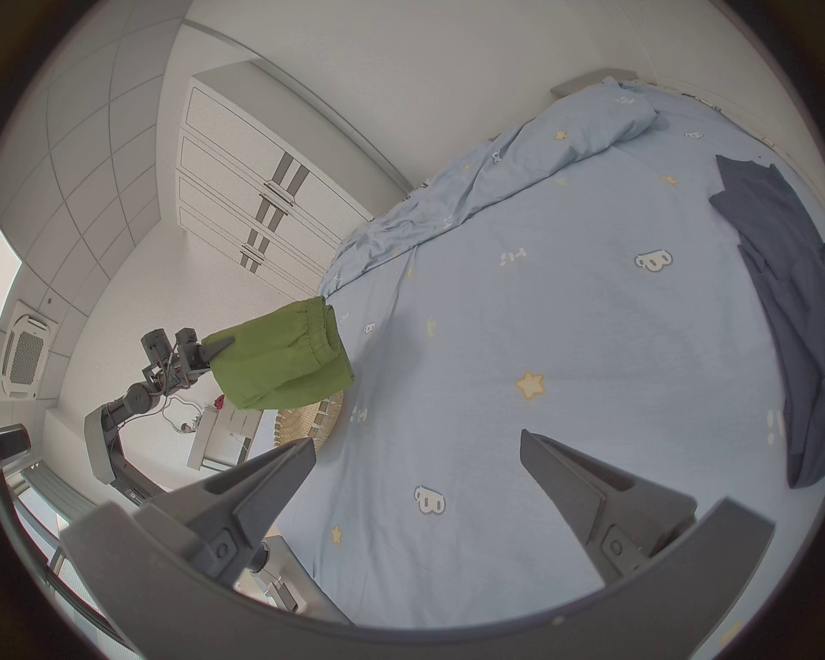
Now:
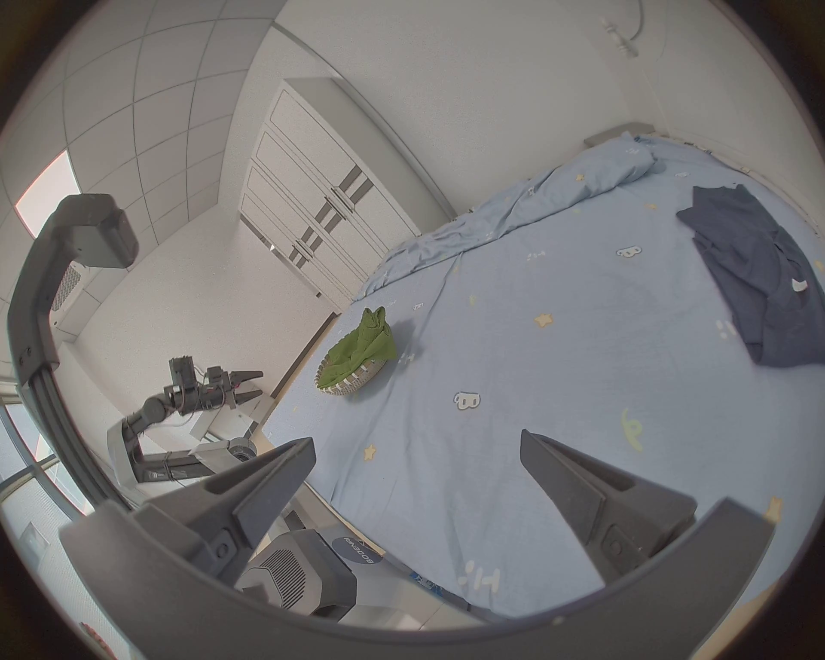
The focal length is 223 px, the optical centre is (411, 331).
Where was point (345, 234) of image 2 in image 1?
[292, 230]
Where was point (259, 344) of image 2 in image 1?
hidden
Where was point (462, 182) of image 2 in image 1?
[413, 151]
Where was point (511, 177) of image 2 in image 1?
[470, 138]
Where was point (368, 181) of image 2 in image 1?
[302, 168]
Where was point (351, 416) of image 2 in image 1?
[314, 480]
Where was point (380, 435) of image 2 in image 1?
[343, 517]
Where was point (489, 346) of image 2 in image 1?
[455, 420]
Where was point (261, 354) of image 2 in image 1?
hidden
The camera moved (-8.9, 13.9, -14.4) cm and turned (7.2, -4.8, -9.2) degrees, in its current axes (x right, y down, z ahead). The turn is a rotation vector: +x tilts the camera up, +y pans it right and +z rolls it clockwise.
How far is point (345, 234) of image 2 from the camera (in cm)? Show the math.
Match in image 1: (292, 230)
Lens distortion: too large to triangulate
Estimated depth ≈ 172.1 cm
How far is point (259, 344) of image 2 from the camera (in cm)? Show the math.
Match in image 1: hidden, so can't triangulate
Estimated depth ≈ 285.7 cm
